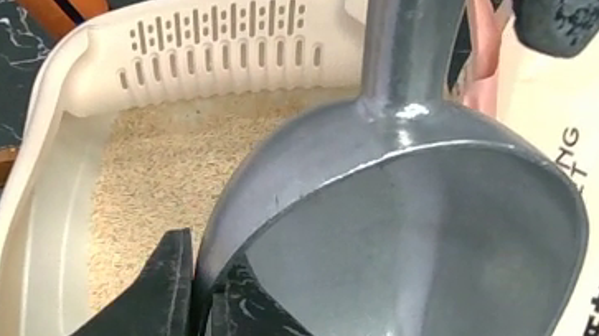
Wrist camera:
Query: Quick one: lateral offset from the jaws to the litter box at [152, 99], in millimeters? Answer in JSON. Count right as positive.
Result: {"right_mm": -38}
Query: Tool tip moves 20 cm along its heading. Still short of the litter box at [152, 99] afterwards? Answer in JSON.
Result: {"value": true}
